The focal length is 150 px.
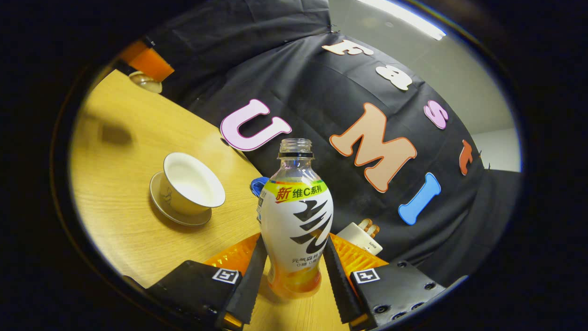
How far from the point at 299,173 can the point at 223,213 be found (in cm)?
23.3

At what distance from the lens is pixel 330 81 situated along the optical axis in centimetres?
70.1

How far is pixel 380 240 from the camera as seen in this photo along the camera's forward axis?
0.608m

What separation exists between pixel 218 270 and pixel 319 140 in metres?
0.688

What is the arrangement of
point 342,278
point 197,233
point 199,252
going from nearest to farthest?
point 342,278 < point 199,252 < point 197,233

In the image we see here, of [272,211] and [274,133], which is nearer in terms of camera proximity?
[272,211]

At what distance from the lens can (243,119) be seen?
0.717m

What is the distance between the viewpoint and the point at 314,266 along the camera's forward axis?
0.101m

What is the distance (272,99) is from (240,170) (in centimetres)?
49.8

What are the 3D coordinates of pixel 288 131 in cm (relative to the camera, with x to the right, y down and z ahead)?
(-2.6, -19.1, 73.1)

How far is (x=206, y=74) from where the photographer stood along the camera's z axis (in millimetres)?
563

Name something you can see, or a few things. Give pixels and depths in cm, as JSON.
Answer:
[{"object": "cup", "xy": [193, 183], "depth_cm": 17.5}]

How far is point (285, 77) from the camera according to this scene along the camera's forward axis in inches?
29.94

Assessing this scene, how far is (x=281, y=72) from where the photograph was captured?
0.758m

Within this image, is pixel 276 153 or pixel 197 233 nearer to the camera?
pixel 197 233

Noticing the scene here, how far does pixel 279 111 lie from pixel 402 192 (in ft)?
2.678

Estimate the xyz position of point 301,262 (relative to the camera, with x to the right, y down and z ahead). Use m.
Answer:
(0.005, 0.084, 0.092)

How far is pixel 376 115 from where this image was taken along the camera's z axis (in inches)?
24.02
